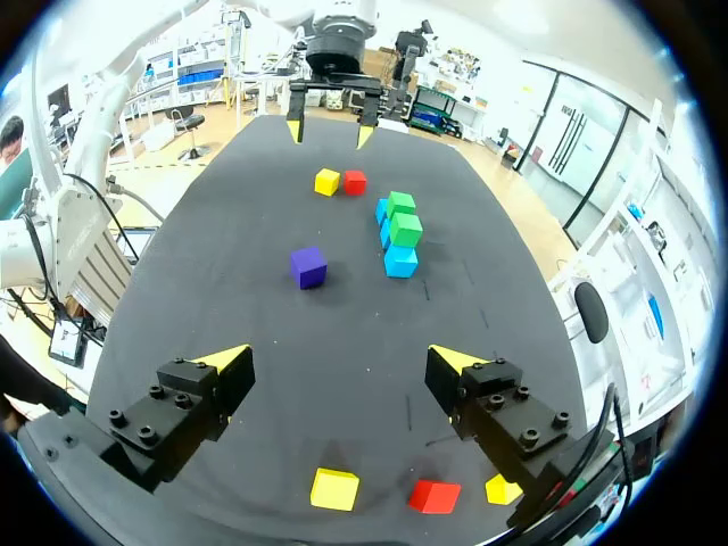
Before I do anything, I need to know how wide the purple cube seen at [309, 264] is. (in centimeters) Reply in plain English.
For the purple cube seen at [309, 264], the width is 3.8 centimetres.
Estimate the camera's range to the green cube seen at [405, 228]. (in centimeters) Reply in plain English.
The estimated depth of the green cube seen at [405, 228] from the camera is 26.5 centimetres.
